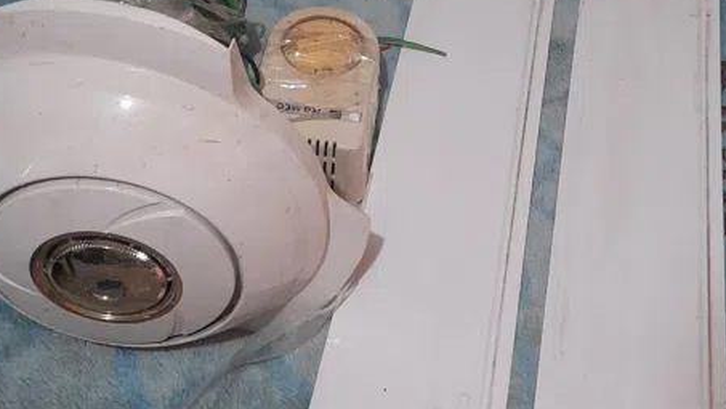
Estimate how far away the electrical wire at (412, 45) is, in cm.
64.1
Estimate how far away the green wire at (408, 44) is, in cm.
64.1
